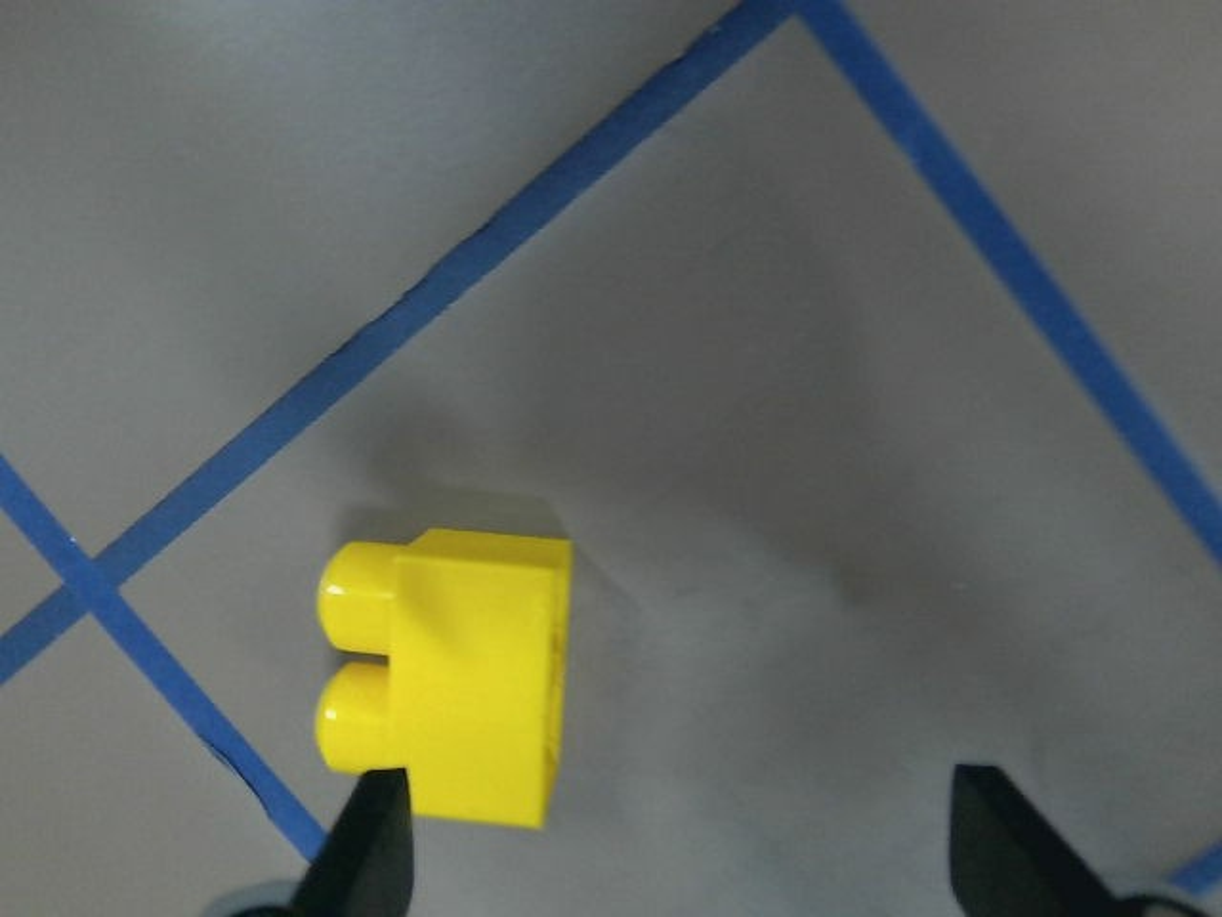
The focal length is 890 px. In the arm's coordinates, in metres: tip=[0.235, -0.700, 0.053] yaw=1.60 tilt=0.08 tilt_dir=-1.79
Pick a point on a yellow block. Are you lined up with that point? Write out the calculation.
Yellow block: at (464, 610)
Going straight down, the gripper lands at: (686, 675)
Gap right in the picture: about -0.046 m
Gap up in the picture: about 0.025 m
Picture right, in the arm's axes = (cos(yaw), sin(yaw)) = (cos(1.60), sin(1.60)) = (-0.029, 1.000)
Picture up, in the arm's axes = (-sin(yaw), cos(yaw)) = (-1.000, -0.029)
Move = gap right * picture right + gap up * picture up = -0.046 * (-0.029, 1.000) + 0.025 * (-1.000, -0.029) = (-0.024, -0.047) m
Target = tip + move = (0.235, -0.700) + (-0.024, -0.047) = (0.211, -0.747) m
Distance to move = sqrt((-0.024)^2 + (-0.047)^2) = 0.053 m
Lined up (within 0.02 m)? 0.053 >= 0.02, so no
